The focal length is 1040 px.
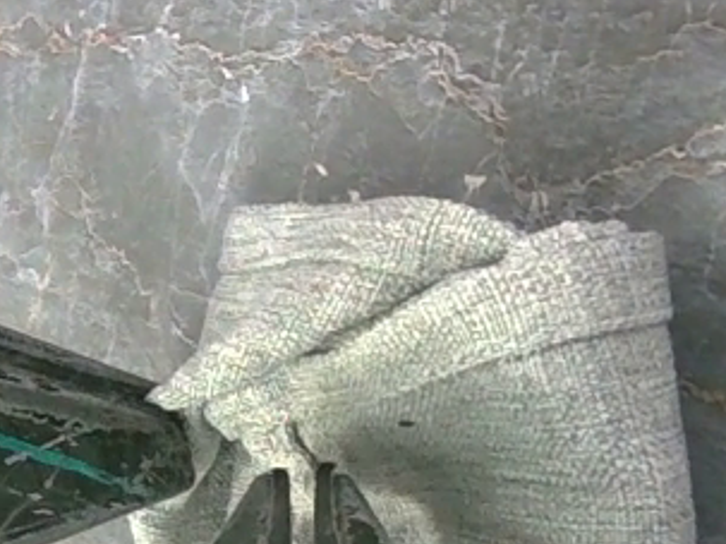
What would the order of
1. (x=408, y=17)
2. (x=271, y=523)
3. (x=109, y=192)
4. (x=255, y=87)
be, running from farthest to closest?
1. (x=109, y=192)
2. (x=255, y=87)
3. (x=408, y=17)
4. (x=271, y=523)

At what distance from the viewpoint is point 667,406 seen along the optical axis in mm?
126

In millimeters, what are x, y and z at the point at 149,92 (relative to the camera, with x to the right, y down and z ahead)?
(-48, -40, 235)

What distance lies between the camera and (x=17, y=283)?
26.8cm

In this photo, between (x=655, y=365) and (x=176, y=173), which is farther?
(x=176, y=173)

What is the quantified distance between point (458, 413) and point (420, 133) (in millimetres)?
60

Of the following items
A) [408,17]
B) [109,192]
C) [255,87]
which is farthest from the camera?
[109,192]

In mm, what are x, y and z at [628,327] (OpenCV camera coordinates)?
(31, 7, 124)

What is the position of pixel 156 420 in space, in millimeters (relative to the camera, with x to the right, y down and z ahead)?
(-29, 21, 145)

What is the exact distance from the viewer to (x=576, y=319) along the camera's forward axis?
0.402 feet

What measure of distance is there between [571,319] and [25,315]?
17.9 cm

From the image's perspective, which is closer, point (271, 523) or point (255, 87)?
point (271, 523)

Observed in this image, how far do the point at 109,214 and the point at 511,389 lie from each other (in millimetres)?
140

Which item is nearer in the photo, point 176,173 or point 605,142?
point 605,142

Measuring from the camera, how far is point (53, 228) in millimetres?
258

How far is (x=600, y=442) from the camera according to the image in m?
0.124

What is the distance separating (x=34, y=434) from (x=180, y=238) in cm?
8.7

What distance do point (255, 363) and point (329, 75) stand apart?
0.070 meters

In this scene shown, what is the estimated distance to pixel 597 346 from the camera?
12.3cm

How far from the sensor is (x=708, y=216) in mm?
138

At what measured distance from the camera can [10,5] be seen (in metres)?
0.290

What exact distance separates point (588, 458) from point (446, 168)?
0.061 meters

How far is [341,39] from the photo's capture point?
192 millimetres
